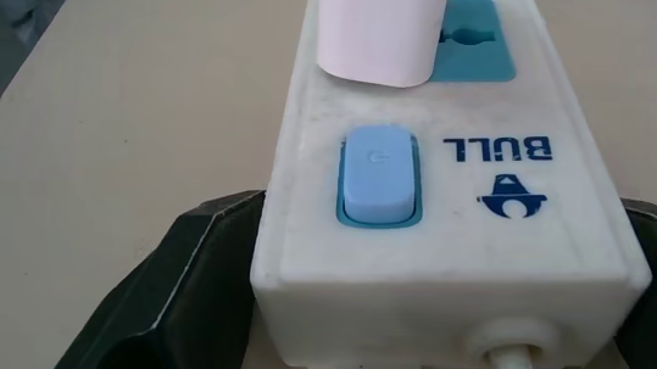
I'm about to grab the blue switch seen at (380, 179). How wide is it (centimetres)? Return JSON.

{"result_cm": 1.1}

Along the viewing direction, how far away is the blue switch seen at (380, 179) (centimetres)? Return JSON.

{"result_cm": 7.4}

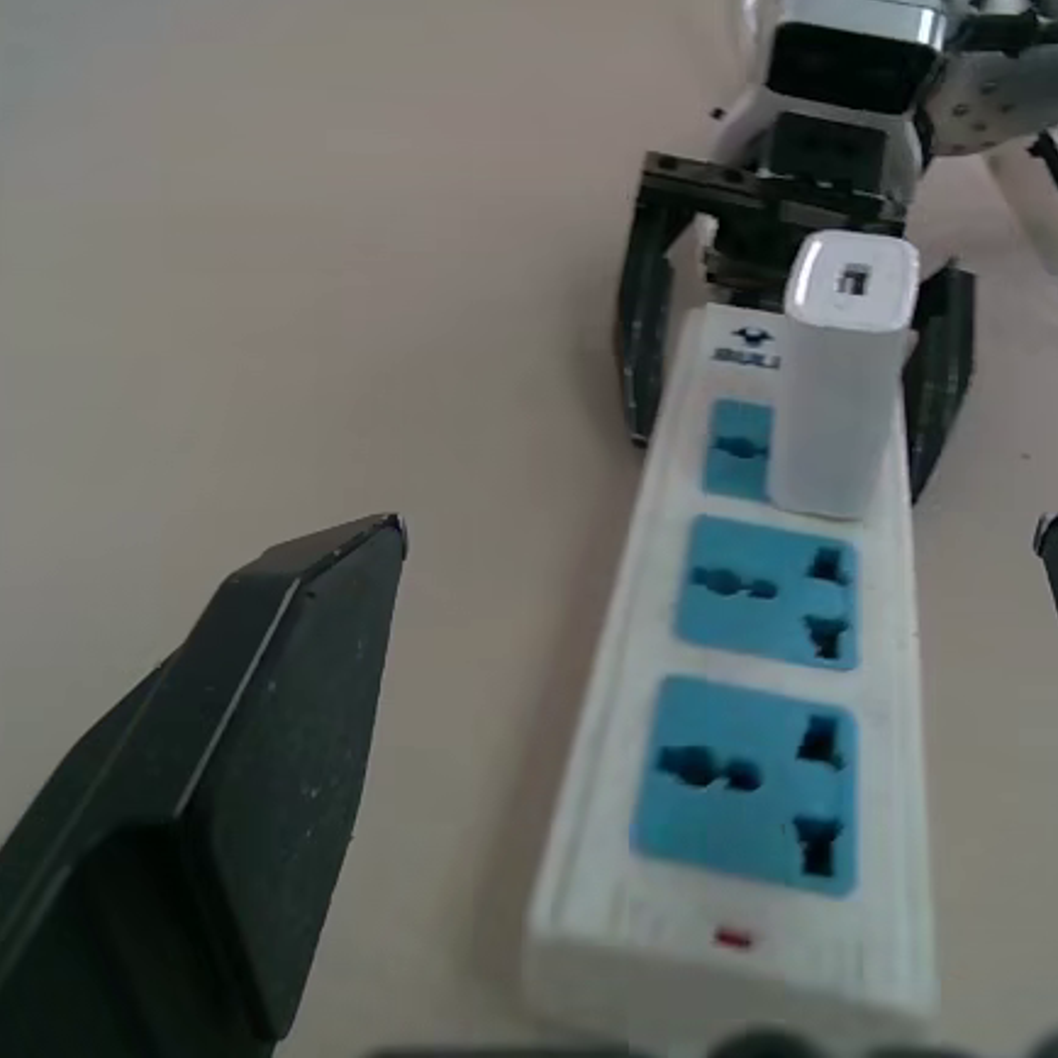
I'm about to grab the charger seen at (849, 364). How wide is it (centimetres)? Return JSON.

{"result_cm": 2.2}

Along the viewing direction, how far away is the strip seen at (764, 793) (centimetres)? Return JSON.

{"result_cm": 14.6}

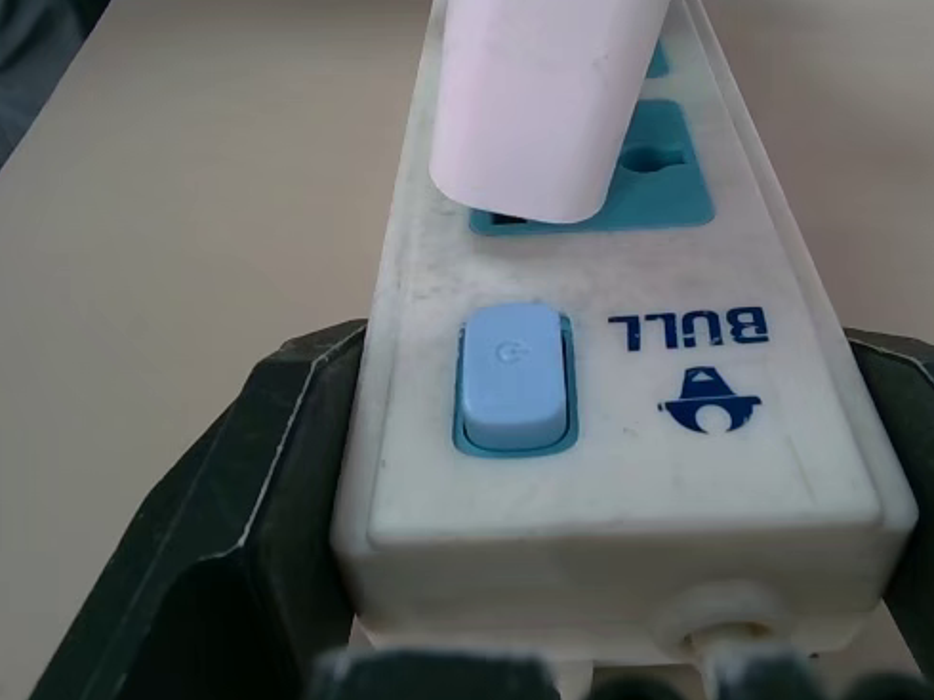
Along the viewing direction, how far away is the blue switch seen at (509, 376) (centimetres)? Return JSON.

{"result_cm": 7.7}

